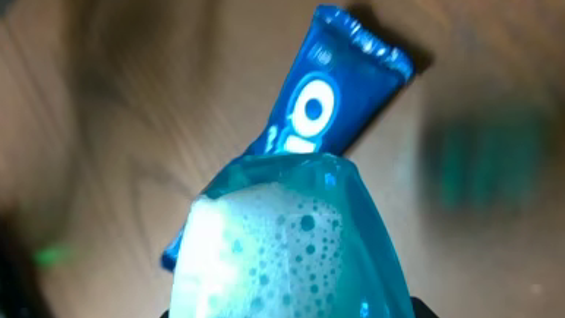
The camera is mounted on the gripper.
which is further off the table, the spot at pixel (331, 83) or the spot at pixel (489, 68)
the spot at pixel (331, 83)
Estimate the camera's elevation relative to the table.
26.4 centimeters
